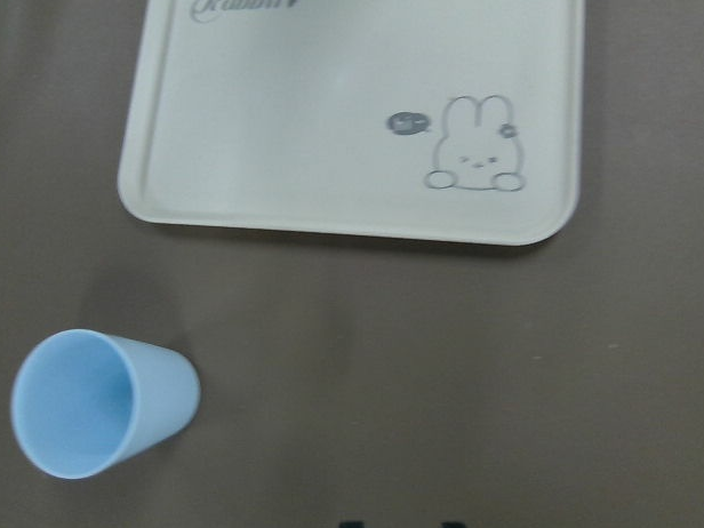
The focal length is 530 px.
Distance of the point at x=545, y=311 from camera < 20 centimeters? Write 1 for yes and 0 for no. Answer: 0
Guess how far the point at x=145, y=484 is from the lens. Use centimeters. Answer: 34.8 centimeters
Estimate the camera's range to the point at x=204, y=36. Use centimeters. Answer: 39.7 centimeters
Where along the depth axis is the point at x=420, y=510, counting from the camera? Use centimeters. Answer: 30.7 centimeters
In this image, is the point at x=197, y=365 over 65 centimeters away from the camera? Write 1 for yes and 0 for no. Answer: 0
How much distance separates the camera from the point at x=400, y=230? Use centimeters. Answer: 33.4 centimeters
